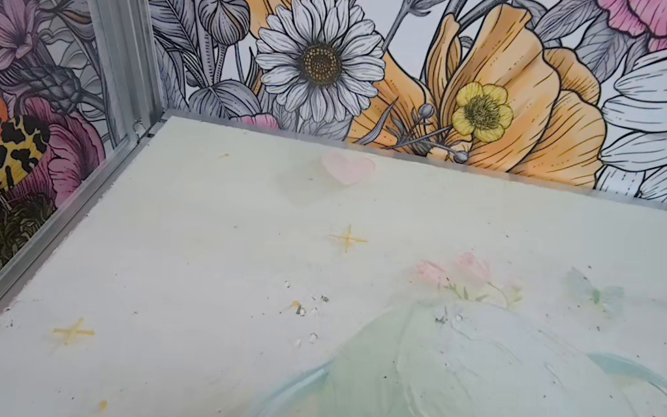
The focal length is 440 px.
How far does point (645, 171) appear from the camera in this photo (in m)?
0.45

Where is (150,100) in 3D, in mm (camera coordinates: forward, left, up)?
(496, 202, 109)

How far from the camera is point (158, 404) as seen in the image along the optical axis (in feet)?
0.79

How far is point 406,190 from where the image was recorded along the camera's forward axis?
0.41 m

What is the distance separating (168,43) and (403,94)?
25.1cm

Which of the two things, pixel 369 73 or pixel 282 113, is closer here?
pixel 369 73

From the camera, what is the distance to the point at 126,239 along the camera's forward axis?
0.34 metres

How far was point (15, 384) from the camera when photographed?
241mm

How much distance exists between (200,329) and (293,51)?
28.5 centimetres

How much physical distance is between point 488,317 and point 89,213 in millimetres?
314

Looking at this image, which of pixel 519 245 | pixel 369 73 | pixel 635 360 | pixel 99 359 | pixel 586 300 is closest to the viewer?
pixel 99 359

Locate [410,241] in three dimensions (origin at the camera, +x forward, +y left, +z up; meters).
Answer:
(0.359, -0.063, -0.026)

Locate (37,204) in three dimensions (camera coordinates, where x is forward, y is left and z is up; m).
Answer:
(0.384, 0.257, 0.002)

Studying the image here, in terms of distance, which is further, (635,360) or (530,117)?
(530,117)

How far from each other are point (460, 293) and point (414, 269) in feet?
0.12

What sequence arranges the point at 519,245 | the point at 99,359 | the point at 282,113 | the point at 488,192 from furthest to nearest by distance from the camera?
the point at 282,113, the point at 488,192, the point at 519,245, the point at 99,359

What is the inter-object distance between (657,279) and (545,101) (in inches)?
7.09

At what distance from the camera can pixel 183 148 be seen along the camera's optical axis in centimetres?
42.6

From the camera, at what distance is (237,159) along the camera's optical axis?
42.2cm

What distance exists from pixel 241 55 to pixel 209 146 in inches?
4.02

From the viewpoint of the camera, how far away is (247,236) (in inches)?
13.72

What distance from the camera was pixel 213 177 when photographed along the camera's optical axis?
1.307 feet

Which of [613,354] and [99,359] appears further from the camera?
[613,354]
